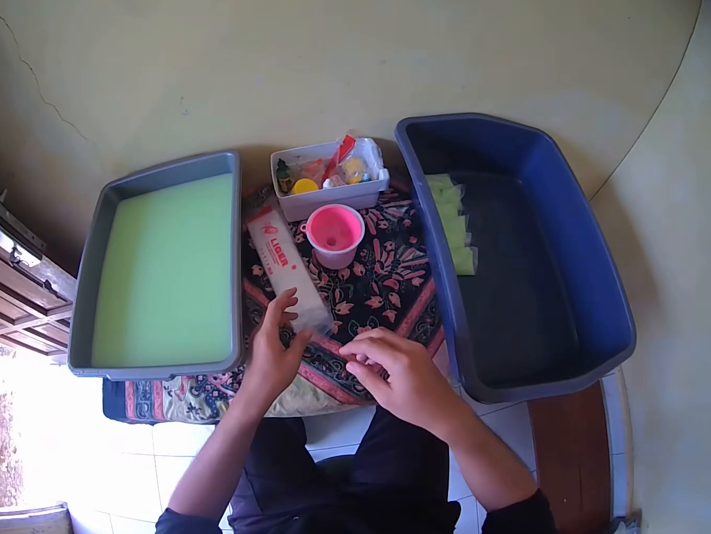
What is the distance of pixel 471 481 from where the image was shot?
0.321 m

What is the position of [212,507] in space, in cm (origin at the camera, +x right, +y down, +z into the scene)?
(-18.2, 32.3, 31.0)

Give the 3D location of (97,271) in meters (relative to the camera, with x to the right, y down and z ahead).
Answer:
(-0.453, -0.002, 0.436)

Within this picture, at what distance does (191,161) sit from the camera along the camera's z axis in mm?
497

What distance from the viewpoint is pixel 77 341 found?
1.159 feet

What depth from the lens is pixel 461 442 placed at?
11.84 inches

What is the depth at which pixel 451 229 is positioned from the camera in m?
0.586

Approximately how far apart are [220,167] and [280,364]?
0.360 m

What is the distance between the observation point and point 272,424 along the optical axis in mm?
517

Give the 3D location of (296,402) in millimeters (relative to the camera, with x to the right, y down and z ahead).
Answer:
(-87, 205, 454)

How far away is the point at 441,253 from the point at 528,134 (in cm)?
40.2

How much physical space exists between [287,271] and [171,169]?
286 mm

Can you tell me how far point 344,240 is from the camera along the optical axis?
53.3 cm

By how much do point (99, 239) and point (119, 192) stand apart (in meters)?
0.107

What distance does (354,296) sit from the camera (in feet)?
1.762

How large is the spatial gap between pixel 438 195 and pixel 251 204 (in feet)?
1.223

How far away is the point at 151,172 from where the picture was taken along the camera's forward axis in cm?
49.3

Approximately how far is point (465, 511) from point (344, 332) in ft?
1.419
